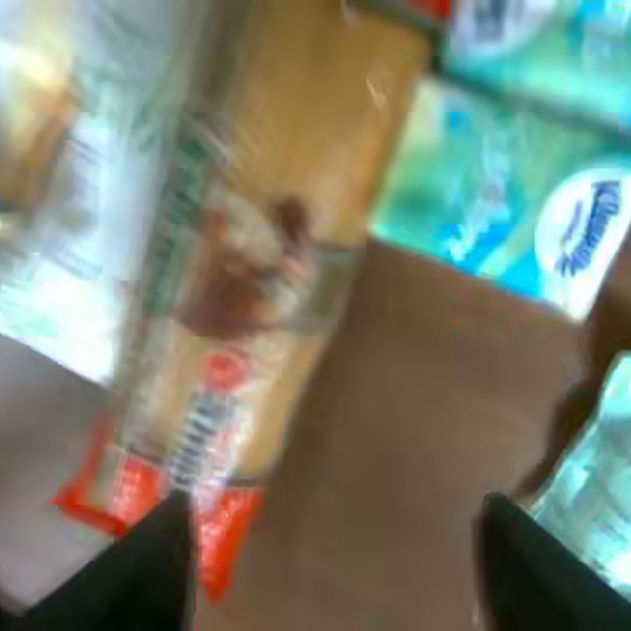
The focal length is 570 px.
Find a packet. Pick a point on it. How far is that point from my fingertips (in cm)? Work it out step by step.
Where the fingertips would meet: pixel (332, 522), depth ~ 9.5 cm
Packet: pixel (516, 184), depth ~ 16.9 cm
Ahead = object depth - fingertip depth = 16.9 - 9.5 = 7.4 cm
Right of the fingertips ~ 5.5 cm
Down from the fingertips ~ -7.3 cm
Total distance = sqrt(ahead**2 + right**2 + down**2) = sqrt(7.4**2 + 5.5**2 + (-7.3)**2) = 11.8 cm
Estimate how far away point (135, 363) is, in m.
0.247
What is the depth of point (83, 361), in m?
0.272
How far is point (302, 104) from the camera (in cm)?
17.8
